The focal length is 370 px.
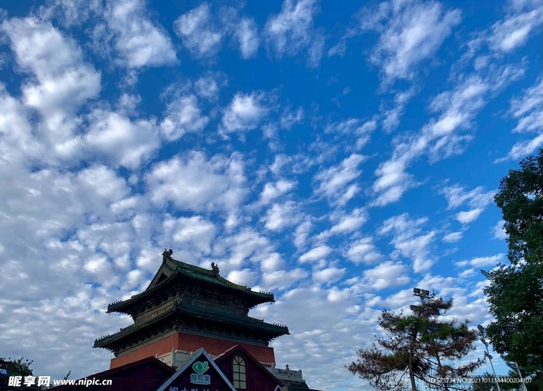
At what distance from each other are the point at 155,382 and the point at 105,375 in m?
2.50

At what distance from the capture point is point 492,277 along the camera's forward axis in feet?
73.5

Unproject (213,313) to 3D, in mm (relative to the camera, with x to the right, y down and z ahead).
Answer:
(-4507, 9180, 29094)

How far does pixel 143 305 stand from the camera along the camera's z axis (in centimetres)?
3291

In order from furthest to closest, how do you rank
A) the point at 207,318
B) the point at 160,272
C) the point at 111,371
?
the point at 160,272 > the point at 207,318 > the point at 111,371

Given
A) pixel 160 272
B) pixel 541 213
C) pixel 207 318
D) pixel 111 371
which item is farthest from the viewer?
pixel 160 272

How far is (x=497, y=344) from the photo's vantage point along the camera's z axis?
2219 centimetres

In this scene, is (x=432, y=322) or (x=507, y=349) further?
(x=432, y=322)

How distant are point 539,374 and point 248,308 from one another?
23.1 meters

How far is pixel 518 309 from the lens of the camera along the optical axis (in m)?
19.8

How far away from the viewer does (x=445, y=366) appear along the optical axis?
2694cm

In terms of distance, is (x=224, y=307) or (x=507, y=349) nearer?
(x=507, y=349)

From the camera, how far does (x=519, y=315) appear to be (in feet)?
67.1

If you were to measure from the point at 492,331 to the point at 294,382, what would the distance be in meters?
15.8

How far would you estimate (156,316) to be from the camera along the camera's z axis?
2758cm

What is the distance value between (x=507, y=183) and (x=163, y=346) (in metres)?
25.6

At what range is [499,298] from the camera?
21422 millimetres

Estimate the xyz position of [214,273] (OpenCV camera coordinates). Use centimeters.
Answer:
(-539, 737, 3544)

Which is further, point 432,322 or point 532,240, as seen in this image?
point 432,322

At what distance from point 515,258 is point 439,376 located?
11.0 meters

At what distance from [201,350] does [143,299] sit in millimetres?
14541

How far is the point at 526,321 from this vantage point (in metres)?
19.5

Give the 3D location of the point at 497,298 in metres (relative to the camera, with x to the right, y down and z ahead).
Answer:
(13.10, 5.96, 21.70)
